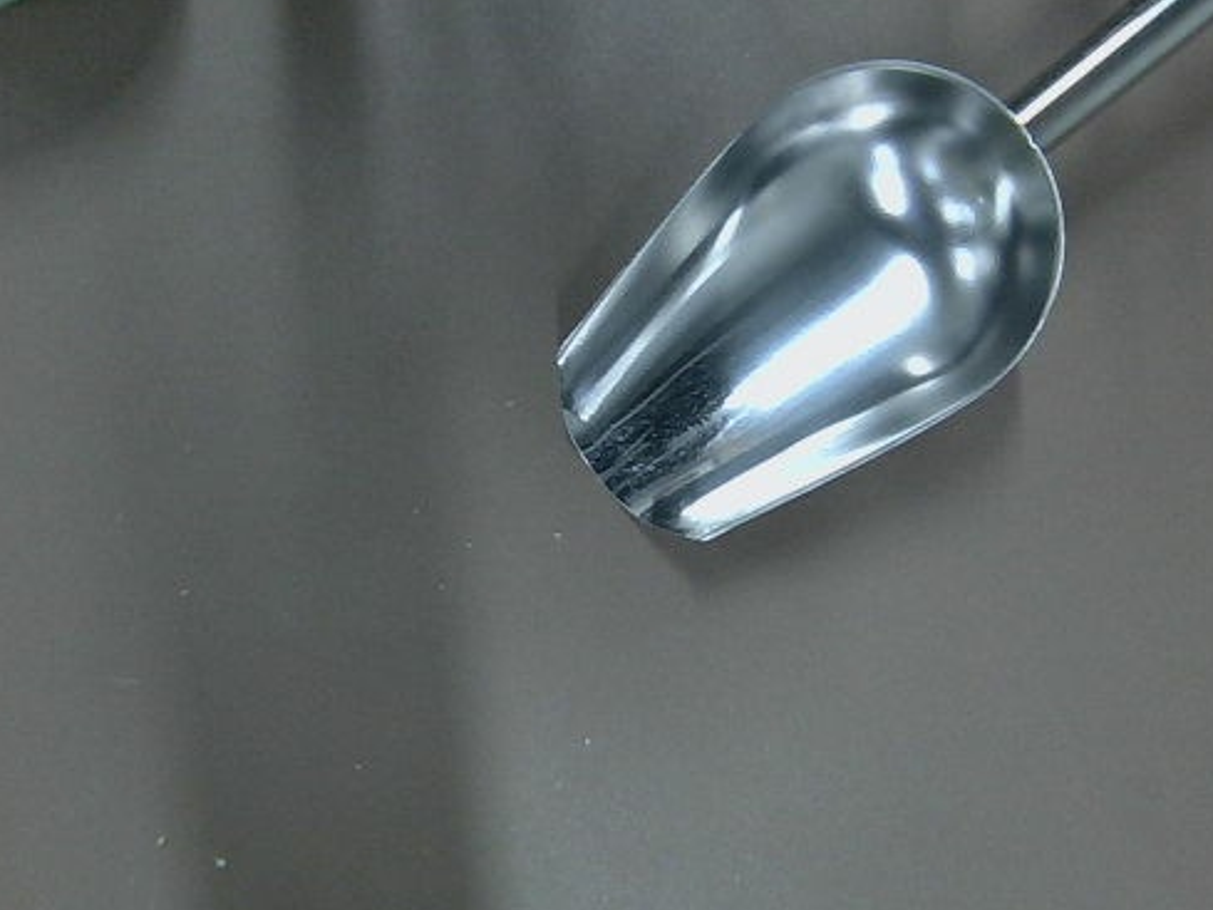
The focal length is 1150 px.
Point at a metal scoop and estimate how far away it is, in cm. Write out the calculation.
Position in the image: (854, 271)
Edge pixels: (832, 73), (1045, 308)
Apparent size = sqrt((1045 - 832)^2 + (308 - 73)^2) = 317 px
Actual size ≈ 8.6 cm
Depth = focal length * actual size / apparent size = 1150 * 8.6 / 317 = 31.2 cm
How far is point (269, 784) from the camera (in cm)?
34.8
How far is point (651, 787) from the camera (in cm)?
34.8
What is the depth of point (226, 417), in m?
0.349
